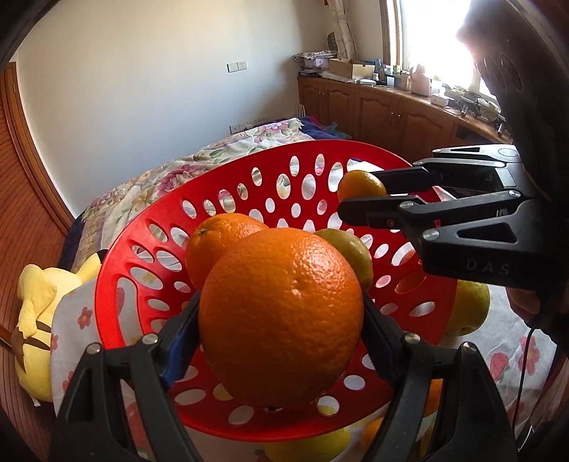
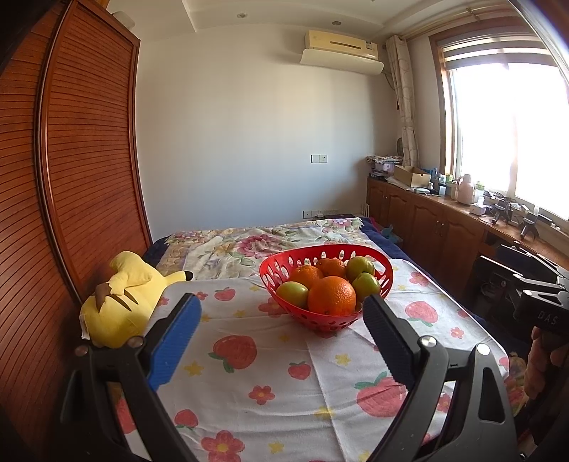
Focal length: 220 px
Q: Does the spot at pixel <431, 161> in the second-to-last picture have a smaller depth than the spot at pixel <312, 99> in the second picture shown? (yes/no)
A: yes
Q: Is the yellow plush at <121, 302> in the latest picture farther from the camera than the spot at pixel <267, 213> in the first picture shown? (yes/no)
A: yes
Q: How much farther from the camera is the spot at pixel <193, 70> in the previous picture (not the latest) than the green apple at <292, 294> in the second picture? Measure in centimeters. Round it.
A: 95 cm
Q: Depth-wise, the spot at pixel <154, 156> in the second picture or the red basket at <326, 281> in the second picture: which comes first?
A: the red basket at <326, 281> in the second picture
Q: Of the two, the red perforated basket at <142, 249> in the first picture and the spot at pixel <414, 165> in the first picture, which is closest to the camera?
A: the spot at pixel <414, 165> in the first picture
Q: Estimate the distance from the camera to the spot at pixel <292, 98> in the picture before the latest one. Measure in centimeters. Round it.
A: roughly 190 cm
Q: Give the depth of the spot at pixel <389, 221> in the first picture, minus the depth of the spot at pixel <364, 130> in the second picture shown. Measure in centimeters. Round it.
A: -197 cm
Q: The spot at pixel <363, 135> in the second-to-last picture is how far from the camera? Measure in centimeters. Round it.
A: roughly 146 cm
